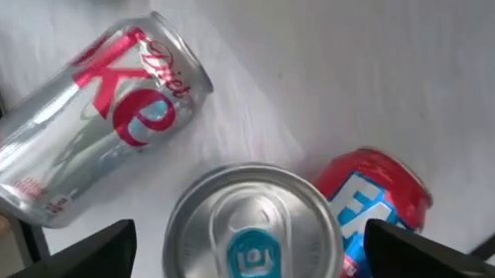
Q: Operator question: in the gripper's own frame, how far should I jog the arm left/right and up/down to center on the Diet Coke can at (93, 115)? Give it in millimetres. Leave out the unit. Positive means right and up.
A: (-71, 30)
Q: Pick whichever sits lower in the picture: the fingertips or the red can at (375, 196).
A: the fingertips
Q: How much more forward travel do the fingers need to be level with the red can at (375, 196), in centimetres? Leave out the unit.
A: 5.7
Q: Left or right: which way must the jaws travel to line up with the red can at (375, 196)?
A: right
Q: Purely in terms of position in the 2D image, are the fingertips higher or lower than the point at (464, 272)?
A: higher
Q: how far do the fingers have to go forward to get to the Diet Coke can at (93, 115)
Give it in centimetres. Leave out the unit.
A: 5.8
